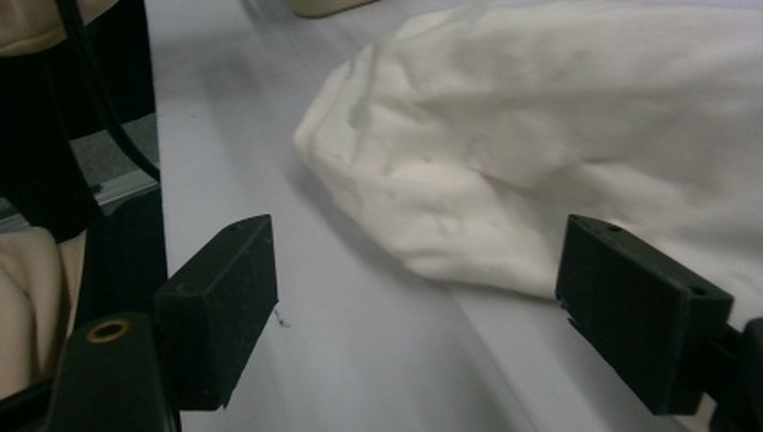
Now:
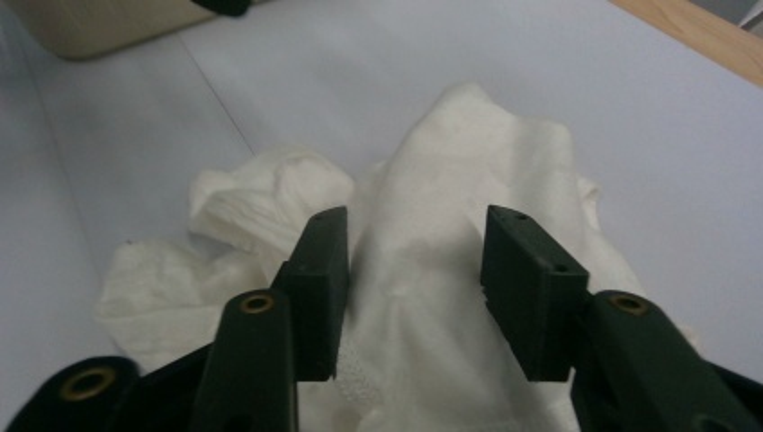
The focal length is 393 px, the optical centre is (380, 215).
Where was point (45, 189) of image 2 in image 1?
[302, 94]
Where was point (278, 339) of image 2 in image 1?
on the gripper
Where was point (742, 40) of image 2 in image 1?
out of view
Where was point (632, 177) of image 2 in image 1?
out of view
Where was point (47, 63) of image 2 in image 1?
[290, 21]
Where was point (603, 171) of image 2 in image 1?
out of view
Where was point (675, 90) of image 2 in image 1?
out of view
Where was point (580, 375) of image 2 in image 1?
on the gripper
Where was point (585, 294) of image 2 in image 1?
on the gripper
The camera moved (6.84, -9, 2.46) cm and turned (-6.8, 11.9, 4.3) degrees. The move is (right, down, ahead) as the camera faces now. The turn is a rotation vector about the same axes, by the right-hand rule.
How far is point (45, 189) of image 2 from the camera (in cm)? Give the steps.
Match in image 1: (302, 94)
Lens distortion: small
With the camera's turn undone = (302, 94) rotated by (6.8, -11.9, -4.3) degrees = (194, 40)
Shift in x = 194 − 45 = 149 px
Pixels from centre = 194 − 380 = -186 px
Depth = (focal length × move right − pixels from centre × move ahead) / shift = (393 × 6.84 − (-186) × 2.46) / 149 = (2688.12 − (-457.56)) / 149 = 3145.68 / 149 = 21.1 cm
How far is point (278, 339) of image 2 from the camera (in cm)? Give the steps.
Match in image 1: it moves with the camera, so can't triangulate
Depth ≈ 6.0 cm
